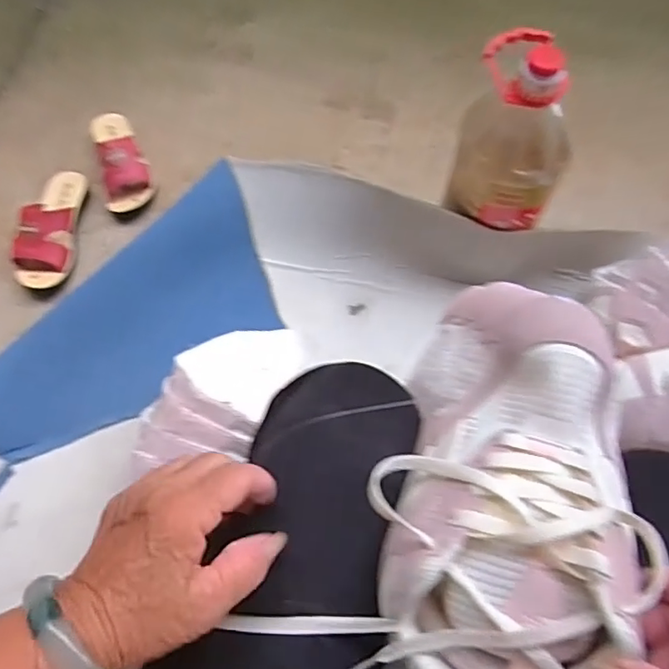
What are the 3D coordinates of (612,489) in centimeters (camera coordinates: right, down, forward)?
(15.3, 8.5, 31.2)

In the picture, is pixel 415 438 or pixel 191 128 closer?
pixel 415 438

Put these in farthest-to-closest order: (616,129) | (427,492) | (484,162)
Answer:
(616,129), (484,162), (427,492)

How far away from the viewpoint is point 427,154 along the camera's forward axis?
1032 mm

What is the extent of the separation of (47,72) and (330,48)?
568mm

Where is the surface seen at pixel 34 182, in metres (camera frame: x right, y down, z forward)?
(-0.537, -0.272, 1.015)

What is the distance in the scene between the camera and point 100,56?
114.8 centimetres

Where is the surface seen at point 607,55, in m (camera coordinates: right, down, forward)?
(0.610, -0.625, 1.268)

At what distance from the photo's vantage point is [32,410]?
0.796m

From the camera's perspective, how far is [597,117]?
1285 millimetres

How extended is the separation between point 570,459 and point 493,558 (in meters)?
0.067

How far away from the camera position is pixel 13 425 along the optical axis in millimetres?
786

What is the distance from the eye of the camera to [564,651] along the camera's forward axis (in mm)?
290

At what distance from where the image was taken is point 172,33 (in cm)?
119.3

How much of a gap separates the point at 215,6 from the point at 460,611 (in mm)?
1320

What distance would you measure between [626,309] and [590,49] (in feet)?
2.665

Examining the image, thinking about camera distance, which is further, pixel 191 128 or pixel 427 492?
pixel 191 128

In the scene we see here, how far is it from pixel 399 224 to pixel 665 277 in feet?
1.258

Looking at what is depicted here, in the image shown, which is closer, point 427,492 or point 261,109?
point 427,492

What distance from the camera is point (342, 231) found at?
0.883 meters

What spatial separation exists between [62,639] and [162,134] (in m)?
1.005

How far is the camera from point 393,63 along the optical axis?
3.745 feet

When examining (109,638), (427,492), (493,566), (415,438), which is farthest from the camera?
(415,438)
